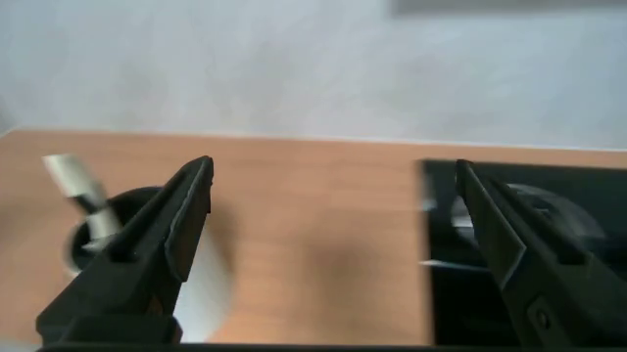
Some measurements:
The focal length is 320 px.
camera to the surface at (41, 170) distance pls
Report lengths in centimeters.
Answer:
The camera is 87.4 cm from the surface at (41, 170).
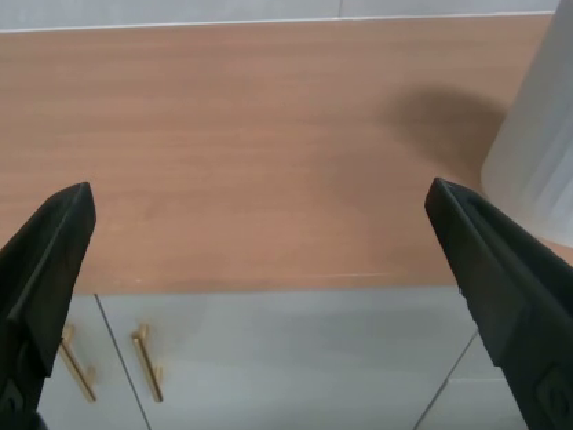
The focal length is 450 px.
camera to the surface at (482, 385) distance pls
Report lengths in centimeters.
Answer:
The camera is 66.2 cm from the surface at (482, 385).
